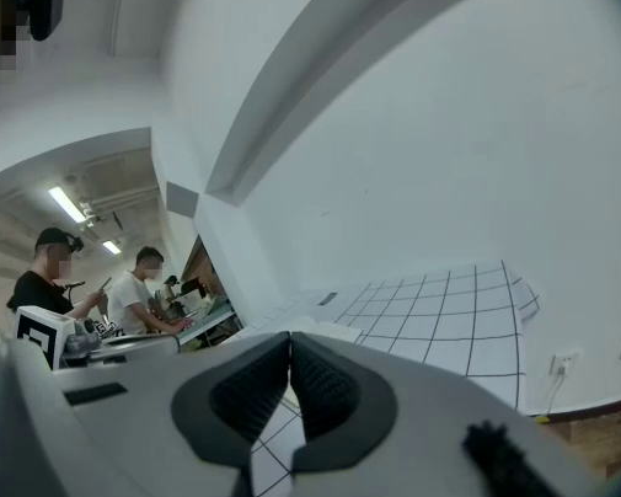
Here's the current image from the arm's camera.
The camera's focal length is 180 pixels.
[INFO] the spot at (242, 361) observed depth: 68 millimeters.
[INFO] camera depth of the grid cloth at (449, 308): 315 millimeters.
[INFO] depth at the spot at (380, 331): 361 millimeters.
[INFO] range to the spot at (342, 150): 500 millimeters.
[INFO] deeper object, the spot at (219, 235) vs the spot at (346, 298): The spot at (219, 235).
[INFO] depth of the spot at (229, 262): 931 millimeters.
[INFO] real distance the spot at (219, 235) to the grid cloth at (449, 308): 990 millimeters.
